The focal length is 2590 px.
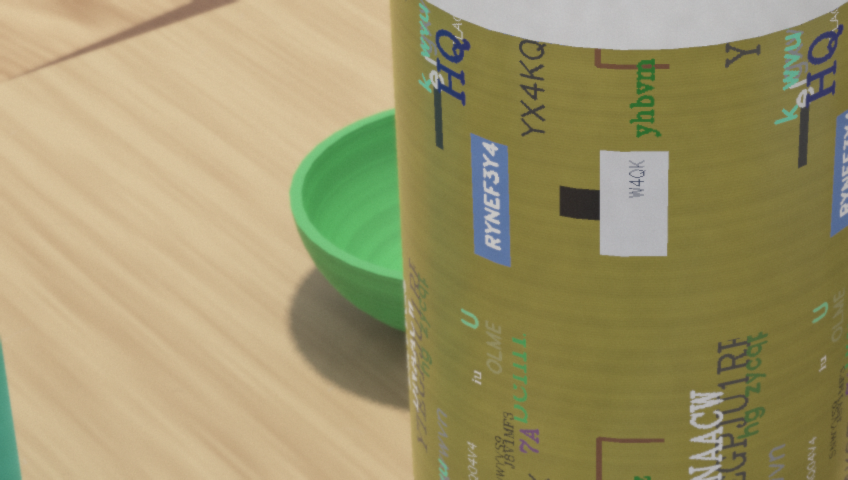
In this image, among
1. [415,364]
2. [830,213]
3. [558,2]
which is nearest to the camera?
[558,2]

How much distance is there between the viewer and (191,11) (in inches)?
30.98

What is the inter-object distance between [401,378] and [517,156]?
7.28 inches

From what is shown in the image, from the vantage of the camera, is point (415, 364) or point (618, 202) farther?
point (415, 364)

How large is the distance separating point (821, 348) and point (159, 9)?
173.1cm

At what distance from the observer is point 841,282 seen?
460 millimetres

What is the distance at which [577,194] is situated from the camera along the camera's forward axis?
1.421 feet

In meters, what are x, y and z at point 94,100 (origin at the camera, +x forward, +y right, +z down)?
(0.735, -0.094, -0.040)

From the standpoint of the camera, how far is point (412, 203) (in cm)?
46.6

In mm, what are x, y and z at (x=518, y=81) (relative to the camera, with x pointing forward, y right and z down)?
(427, 16, -26)

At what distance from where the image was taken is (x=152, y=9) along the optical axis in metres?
2.157

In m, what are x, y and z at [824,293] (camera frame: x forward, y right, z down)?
(0.457, 0.071, 0.009)

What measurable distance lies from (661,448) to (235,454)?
0.512 ft

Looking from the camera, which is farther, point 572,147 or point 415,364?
point 415,364

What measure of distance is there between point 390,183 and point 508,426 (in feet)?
0.654

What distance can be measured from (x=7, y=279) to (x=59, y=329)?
0.094 feet

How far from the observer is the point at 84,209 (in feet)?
2.244

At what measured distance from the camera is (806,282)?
45.2 cm

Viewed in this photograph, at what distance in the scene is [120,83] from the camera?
2.439 feet

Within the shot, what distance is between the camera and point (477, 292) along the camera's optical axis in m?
0.456

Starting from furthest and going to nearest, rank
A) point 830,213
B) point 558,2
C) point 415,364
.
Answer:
point 415,364 → point 830,213 → point 558,2

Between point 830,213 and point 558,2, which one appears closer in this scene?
point 558,2

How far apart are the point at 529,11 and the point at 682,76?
0.027 meters
